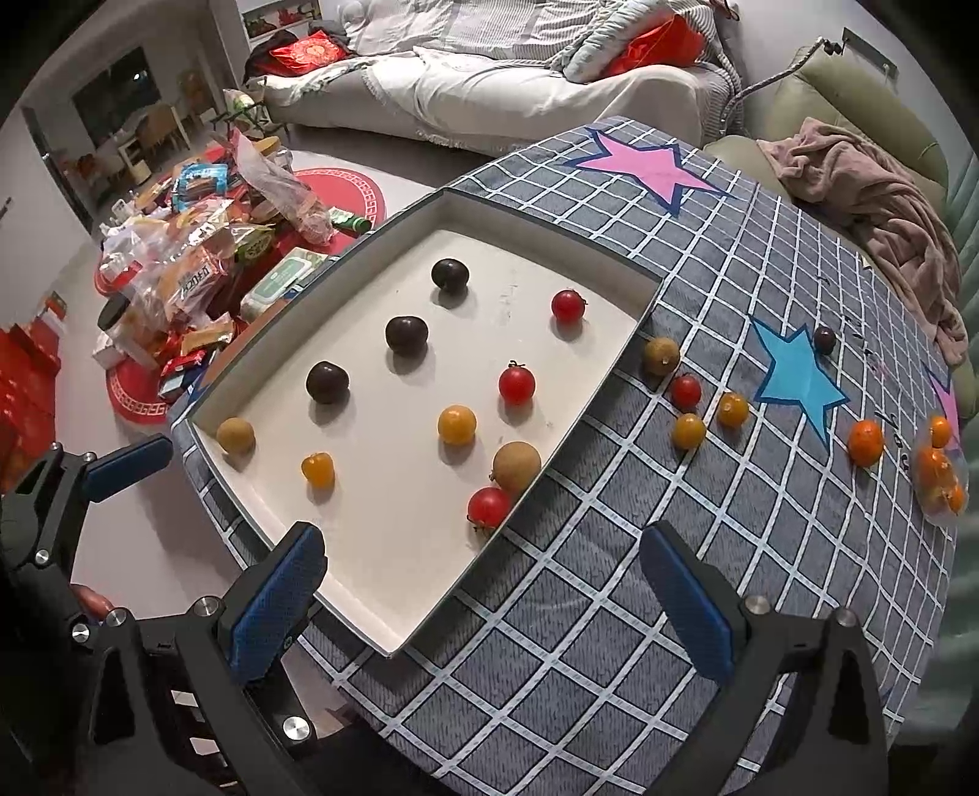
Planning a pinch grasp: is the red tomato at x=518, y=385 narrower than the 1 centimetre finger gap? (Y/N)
N
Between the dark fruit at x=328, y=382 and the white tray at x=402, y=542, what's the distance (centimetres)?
Approximately 10.7 centimetres
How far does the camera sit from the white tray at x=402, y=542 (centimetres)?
Approximately 19.8 centimetres
